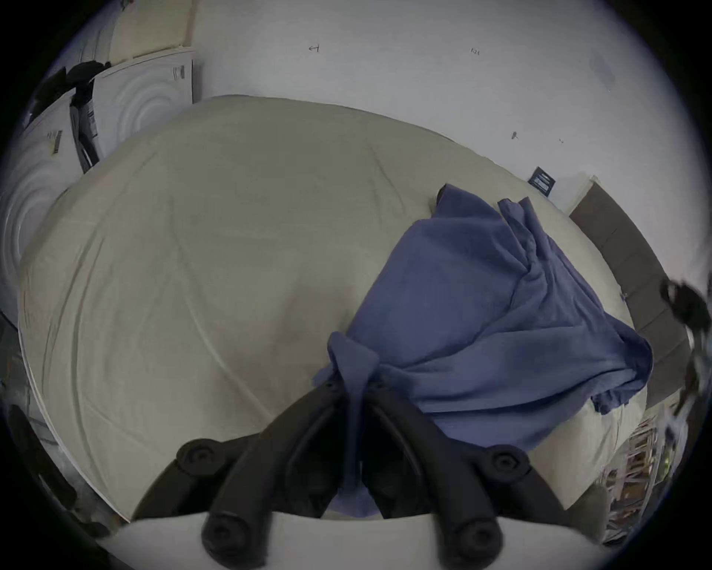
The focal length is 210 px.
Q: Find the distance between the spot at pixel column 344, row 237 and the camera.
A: It's 184 millimeters away.
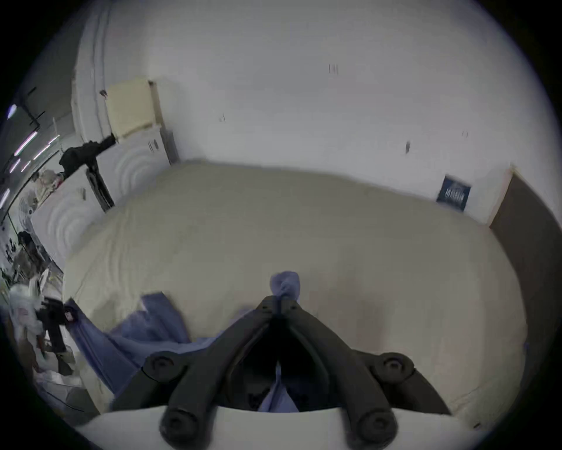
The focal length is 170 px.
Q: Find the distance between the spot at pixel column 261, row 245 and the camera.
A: It's 405 millimeters away.
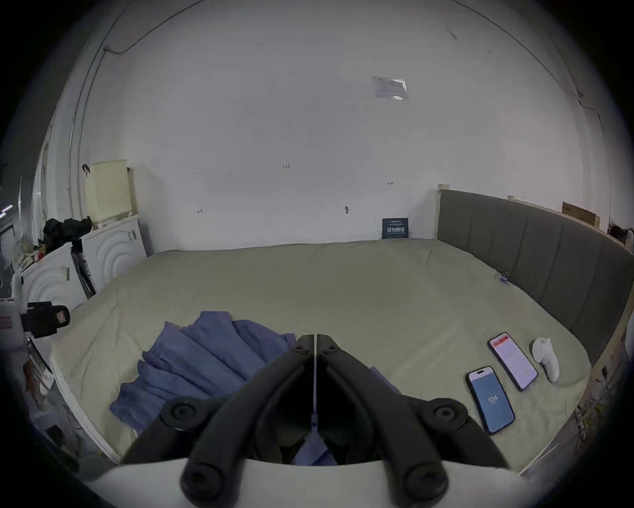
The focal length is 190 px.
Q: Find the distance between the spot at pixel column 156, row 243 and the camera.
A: It's 1196 millimeters away.
